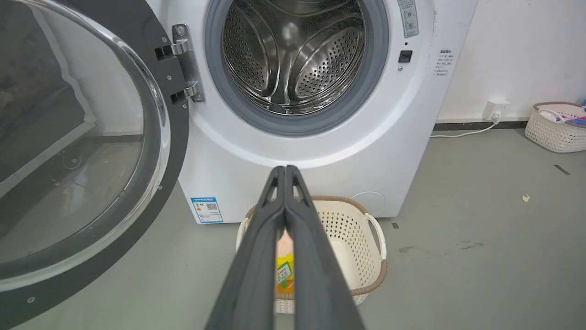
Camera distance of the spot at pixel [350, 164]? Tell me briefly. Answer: 54.0 cm, roughly.
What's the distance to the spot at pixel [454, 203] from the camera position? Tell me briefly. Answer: It's about 73.9 cm away.
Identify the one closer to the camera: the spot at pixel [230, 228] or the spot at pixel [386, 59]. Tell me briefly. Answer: The spot at pixel [386, 59] is nearer.
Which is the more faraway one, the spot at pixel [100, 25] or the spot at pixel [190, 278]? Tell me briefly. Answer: The spot at pixel [190, 278] is the farther one.
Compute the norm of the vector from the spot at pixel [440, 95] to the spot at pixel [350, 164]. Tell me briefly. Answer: Around 23.3 cm, point to point.
